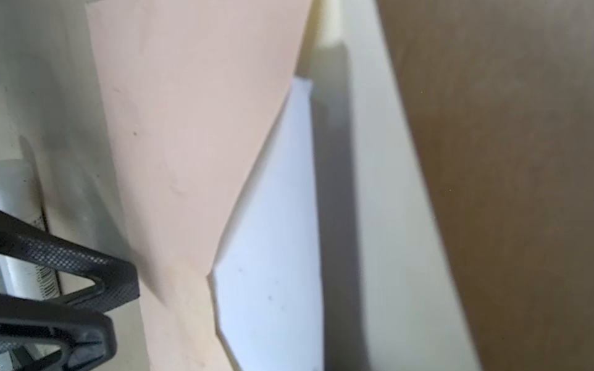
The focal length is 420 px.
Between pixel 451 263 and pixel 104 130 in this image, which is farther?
pixel 104 130

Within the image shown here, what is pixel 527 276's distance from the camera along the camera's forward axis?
0.06 meters

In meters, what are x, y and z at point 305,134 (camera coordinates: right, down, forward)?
(0.002, -0.009, 0.081)

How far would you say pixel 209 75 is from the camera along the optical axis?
0.323ft

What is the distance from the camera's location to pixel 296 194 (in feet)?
0.29

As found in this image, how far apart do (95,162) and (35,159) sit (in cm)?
9.0

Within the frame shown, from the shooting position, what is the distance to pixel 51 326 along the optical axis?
13.2cm

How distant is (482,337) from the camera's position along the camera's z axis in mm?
69

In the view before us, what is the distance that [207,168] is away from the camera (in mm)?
109

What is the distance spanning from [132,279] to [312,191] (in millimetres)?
112

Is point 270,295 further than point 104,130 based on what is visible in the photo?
No

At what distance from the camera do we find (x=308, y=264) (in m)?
0.09

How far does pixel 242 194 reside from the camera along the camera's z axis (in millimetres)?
101

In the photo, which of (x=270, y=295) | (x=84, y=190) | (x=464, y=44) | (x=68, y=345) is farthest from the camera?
(x=84, y=190)

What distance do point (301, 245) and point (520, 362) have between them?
0.149 feet

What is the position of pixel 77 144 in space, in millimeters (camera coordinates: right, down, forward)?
(-92, -16, 181)

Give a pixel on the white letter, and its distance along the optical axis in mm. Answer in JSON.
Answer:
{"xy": [279, 261], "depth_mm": 98}

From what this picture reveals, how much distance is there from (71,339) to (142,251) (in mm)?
34
